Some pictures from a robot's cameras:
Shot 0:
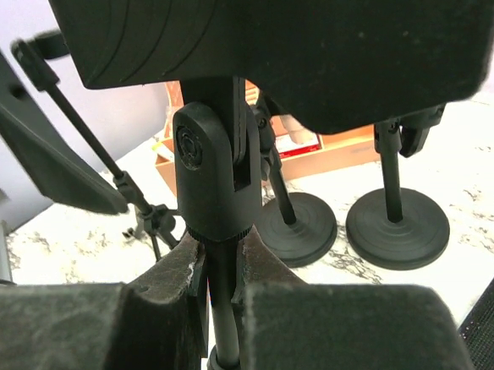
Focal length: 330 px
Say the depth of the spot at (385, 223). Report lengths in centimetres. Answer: 38.4
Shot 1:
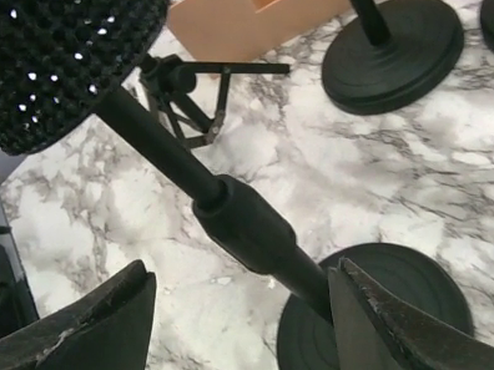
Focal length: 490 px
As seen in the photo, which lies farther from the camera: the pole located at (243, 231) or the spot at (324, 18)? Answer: spot at (324, 18)
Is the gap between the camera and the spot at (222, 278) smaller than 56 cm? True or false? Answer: True.
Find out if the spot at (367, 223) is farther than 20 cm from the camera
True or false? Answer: True.
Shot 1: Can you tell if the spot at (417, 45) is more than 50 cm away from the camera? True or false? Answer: False.
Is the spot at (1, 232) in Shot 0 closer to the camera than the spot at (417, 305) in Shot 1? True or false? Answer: False.
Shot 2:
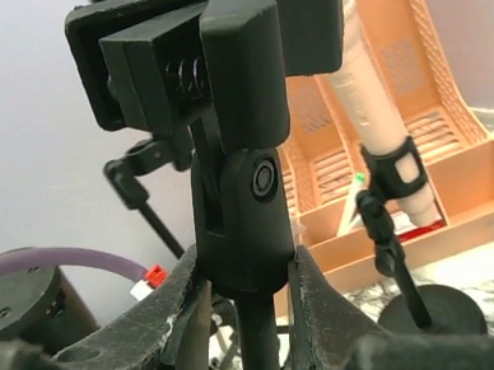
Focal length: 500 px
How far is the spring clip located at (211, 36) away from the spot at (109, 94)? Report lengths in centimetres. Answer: 4.0
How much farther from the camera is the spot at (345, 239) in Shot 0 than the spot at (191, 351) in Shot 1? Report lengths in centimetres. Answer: 7.7
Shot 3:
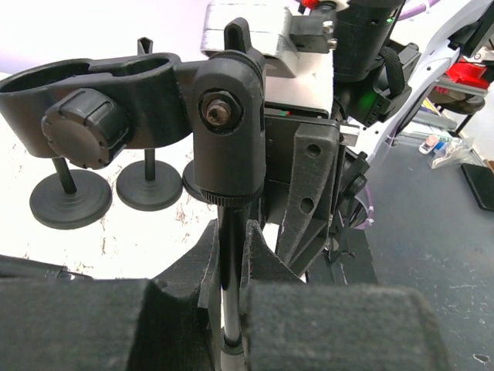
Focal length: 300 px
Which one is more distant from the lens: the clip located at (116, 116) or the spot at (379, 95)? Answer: spot at (379, 95)
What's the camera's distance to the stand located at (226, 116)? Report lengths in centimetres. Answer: 7.0
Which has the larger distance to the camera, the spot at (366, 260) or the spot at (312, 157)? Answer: spot at (366, 260)
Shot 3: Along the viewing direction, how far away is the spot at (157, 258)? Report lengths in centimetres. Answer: 44.0
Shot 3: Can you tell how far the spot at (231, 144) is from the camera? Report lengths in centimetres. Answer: 7.6
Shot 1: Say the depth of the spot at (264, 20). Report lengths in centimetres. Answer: 46.7
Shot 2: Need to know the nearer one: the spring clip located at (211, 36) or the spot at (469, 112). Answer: spring clip located at (211, 36)
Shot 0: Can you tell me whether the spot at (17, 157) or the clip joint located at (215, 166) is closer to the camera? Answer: clip joint located at (215, 166)
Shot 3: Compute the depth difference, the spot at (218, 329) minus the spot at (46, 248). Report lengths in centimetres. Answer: -32.3
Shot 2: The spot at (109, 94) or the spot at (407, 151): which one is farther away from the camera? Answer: spot at (407, 151)
